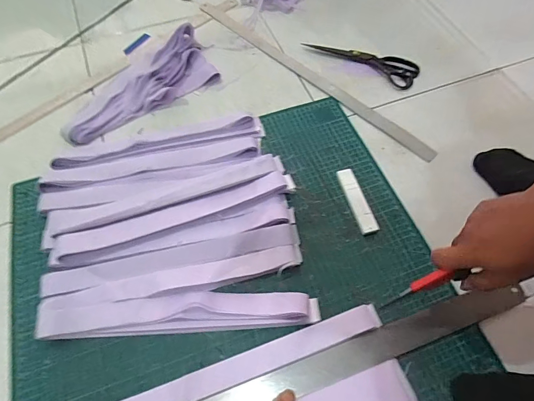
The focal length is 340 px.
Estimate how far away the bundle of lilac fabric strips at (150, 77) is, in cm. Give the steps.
Edges: (60, 133), (202, 53)
True size across the view ~ 32.2 cm
Size in pixels = sqrt((202 - 60)**2 + (133 - 53)**2) = 163 px
Distance from the camera = focal length * true size / size in pixels = 340 * 32.2 / 163 = 67.2 cm
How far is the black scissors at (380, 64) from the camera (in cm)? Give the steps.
Edges: (302, 43), (406, 90)
True size across the view ~ 23.9 cm
Size in pixels = sqrt((406 - 302)**2 + (90 - 43)**2) = 114 px
Distance from the camera = focal length * true size / size in pixels = 340 * 23.9 / 114 = 71.3 cm
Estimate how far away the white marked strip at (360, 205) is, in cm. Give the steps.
Edges: (342, 169), (372, 233)
True size across the view ~ 11.6 cm
Size in pixels = sqrt((372 - 342)**2 + (233 - 169)**2) = 71 px
Distance from the camera = focal length * true size / size in pixels = 340 * 11.6 / 71 = 55.5 cm
